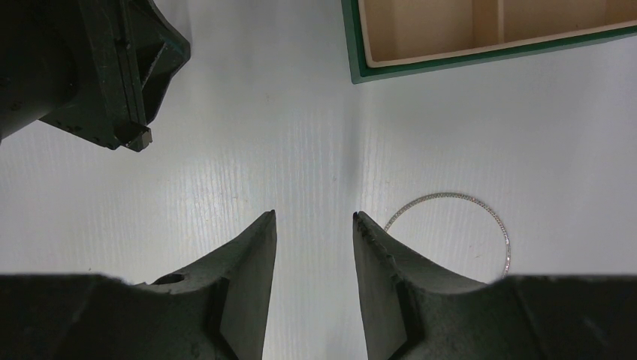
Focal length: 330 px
How far is point (152, 301) from me, looking through this camera?

Estimated at 42 mm.

how far is point (213, 169) from point (107, 46) in real life

The distance is about 130 mm.

Tell me the distance from the camera to point (580, 155).

Maybe 232 mm.

Which lies at the greater depth: point (107, 46) or point (28, 247)?

Point (28, 247), by depth.

How far into the scene is point (25, 141), counting from the camera?

239 mm.

